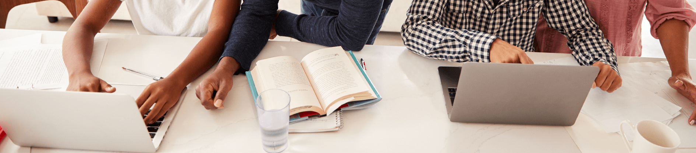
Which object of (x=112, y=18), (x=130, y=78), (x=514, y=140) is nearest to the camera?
(x=514, y=140)

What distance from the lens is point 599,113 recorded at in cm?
74

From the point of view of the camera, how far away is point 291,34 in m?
1.08

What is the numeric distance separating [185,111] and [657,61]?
1.18 meters

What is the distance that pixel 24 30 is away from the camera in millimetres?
1010

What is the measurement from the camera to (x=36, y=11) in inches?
98.3

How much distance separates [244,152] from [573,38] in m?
0.97

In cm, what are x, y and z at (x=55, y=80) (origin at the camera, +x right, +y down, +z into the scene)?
(-63, 1, 78)

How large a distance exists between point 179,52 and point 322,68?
15.8 inches

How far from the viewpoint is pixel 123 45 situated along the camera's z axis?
95cm

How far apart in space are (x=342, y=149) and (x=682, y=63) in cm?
90

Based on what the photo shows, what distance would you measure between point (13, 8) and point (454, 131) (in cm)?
318

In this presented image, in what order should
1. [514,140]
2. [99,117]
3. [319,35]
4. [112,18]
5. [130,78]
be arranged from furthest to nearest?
[112,18], [319,35], [130,78], [514,140], [99,117]

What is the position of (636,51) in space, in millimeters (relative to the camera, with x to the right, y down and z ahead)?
(987, -84, 1230)

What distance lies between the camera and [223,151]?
2.03 ft

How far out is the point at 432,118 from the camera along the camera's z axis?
718 mm

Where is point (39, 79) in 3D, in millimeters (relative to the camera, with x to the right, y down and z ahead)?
(-664, 6, 782)

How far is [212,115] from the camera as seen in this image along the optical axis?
71cm

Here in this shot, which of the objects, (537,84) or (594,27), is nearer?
(537,84)

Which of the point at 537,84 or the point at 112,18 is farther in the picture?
the point at 112,18

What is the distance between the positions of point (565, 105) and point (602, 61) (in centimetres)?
36

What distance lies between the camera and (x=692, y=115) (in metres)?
0.73

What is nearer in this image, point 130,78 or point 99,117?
point 99,117
